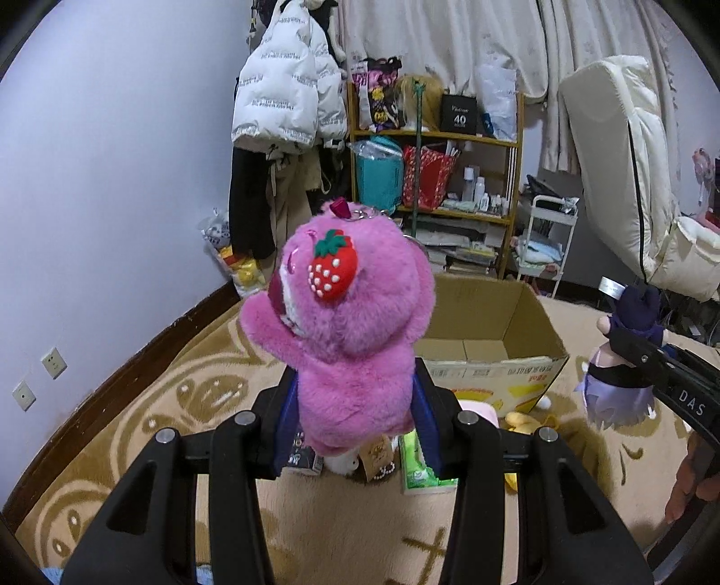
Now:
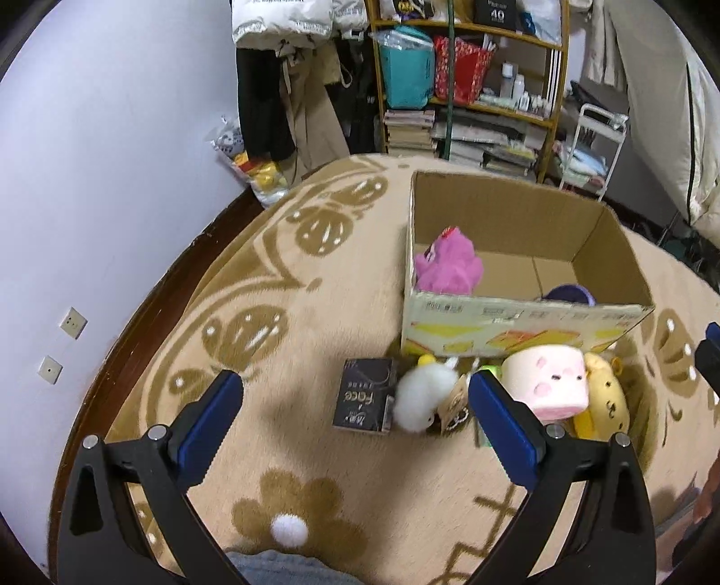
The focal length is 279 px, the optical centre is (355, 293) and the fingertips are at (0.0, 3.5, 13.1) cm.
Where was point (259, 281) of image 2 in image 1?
[229, 356]
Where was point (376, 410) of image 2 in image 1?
[309, 453]
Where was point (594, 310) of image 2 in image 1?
[493, 365]
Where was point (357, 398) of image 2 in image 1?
[294, 444]
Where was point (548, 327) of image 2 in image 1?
[456, 386]
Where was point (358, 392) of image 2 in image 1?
[296, 439]
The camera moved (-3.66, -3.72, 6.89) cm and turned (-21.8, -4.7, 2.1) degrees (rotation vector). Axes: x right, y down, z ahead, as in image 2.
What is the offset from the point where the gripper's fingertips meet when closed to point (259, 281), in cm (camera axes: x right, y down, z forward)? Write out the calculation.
Match in image 1: (229, 356)
Lens distortion: too large to triangulate
Depth ≈ 35.3 cm
Right of the camera ≈ -12.7 cm
Down from the camera ≈ -1.6 cm
Offset = (right, down, depth) - fingertips = (-12.7, -1.6, 35.3) - (0.0, 3.5, 13.1) = (-12.7, -5.1, 22.2) cm
Is that point where the fingertips would close? no
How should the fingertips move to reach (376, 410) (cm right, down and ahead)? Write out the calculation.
Match in image 1: (309, 453)
Lens distortion: too large to triangulate
Depth ≈ 20.9 cm
Right of the camera ≈ 1.7 cm
Down from the camera ≈ 9.4 cm
Offset = (right, down, depth) - fingertips = (1.7, 9.4, 20.9) - (0.0, 3.5, 13.1) = (1.7, 5.9, 7.8) cm
Is that point where the fingertips would close? no
